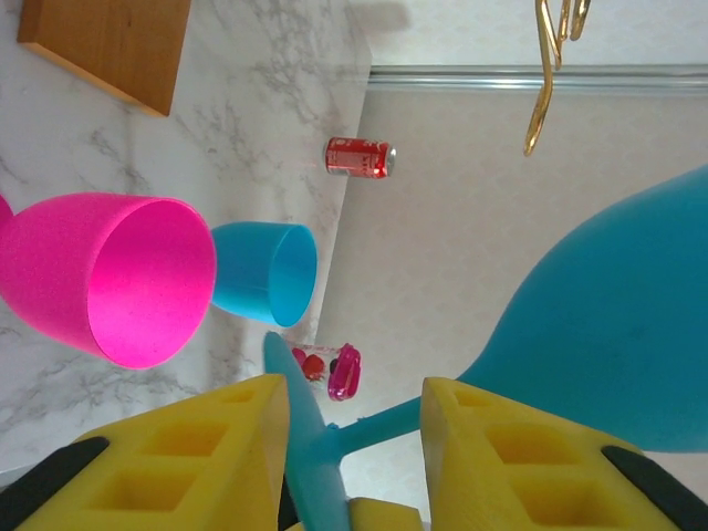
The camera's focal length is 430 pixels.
**Question:** what depth is the point at <293, 404> at
[m] Answer in JSON.
**Answer:** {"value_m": 0.111}

**Question:** Depth of the stem at <371, 426> from the viewer? [m] Answer in JSON.
**Answer:** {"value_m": 0.130}

**Question:** Estimate the real-world distance between the point at <342, 69> and the stem at <371, 426>. [m] Answer in JSON.
**Answer:** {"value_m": 0.758}

**Question:** Work out which of the point at <612, 451> and the point at <342, 69> is closer to the camera. Answer in JSON.
**Answer:** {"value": "point at <612, 451>"}

